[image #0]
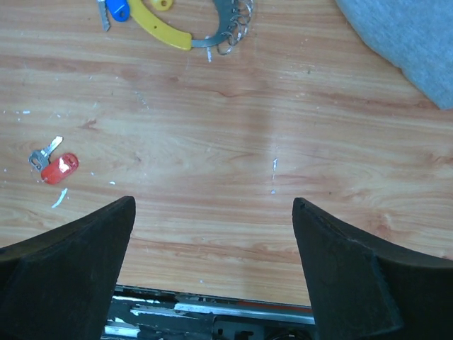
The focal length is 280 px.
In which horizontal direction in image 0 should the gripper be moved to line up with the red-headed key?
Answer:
left
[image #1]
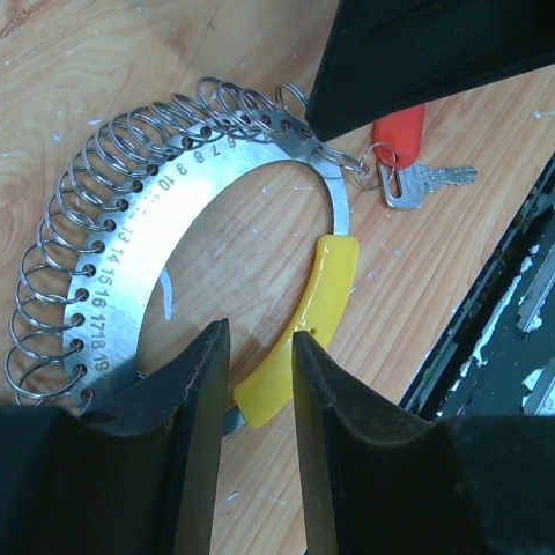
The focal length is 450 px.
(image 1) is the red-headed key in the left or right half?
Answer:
right
